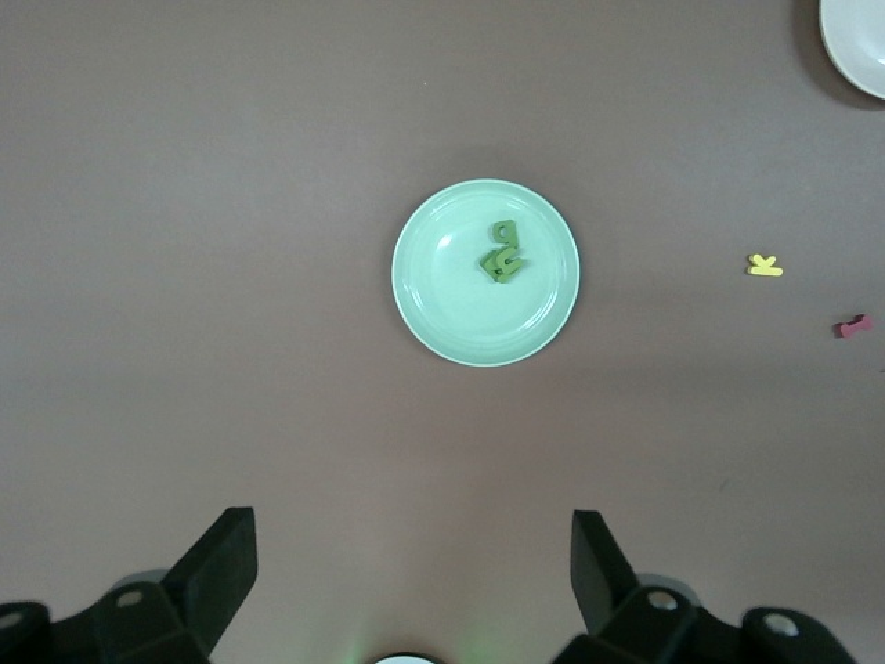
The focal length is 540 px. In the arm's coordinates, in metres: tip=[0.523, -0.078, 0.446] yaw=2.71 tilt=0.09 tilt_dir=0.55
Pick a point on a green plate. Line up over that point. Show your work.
Green plate: pixel (477, 321)
Going straight down, the gripper lands at: (458, 327)
Gap right in the image ≈ 0.021 m
Gap up in the image ≈ 0.006 m
Image right, in the arm's axes = (cos(yaw), sin(yaw)) = (cos(2.71), sin(2.71)) = (-0.908, 0.418)
Image up, in the arm's axes = (-sin(yaw), cos(yaw)) = (-0.418, -0.908)
Move = gap right · image right + gap up · image up = 0.021 · (-0.908, 0.418) + 0.006 · (-0.418, -0.908) = (-0.022, 0.003) m
Goal = tip + move = (0.523, -0.078) + (-0.022, 0.003) = (0.501, -0.075) m
Length of the move = √((-0.022)² + 0.003²) = 0.022 m
Already lined up (within 0.02 m)? 0.022 ≥ 0.02, so no
